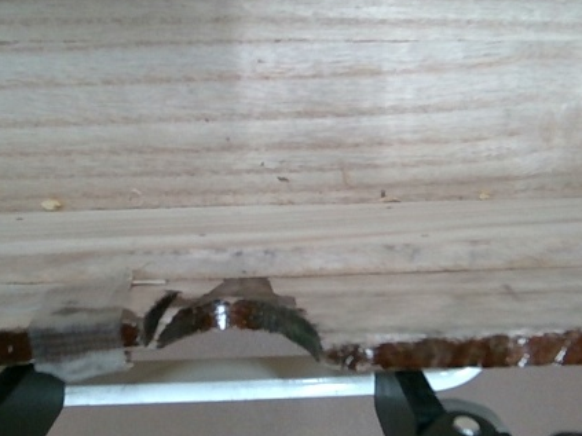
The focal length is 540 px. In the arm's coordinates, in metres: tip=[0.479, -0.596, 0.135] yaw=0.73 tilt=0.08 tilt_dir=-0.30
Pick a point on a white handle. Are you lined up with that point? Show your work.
White handle: pixel (220, 380)
Where the gripper would land: (221, 291)
Error right in the picture ≈ 0.000 m
Error up in the picture ≈ -0.016 m
Picture right, in the arm's axes = (cos(yaw), sin(yaw)) = (cos(0.73), sin(0.73)) = (0.745, 0.667)
Picture up, in the arm's axes = (-sin(yaw), cos(yaw)) = (-0.667, 0.745)
Move = error right * picture right + error up * picture up = 0.000 * (0.745, 0.667) + (-0.016) * (-0.667, 0.745) = (0.011, -0.012) m
New position = tip + move = (0.479, -0.596) + (0.011, -0.012) = (0.490, -0.608) m
Distance to move = sqrt(0.011^2 + (-0.012)^2) = 0.016 m
Lined up (within 0.02 m)? 0.016 < 0.02, so yes
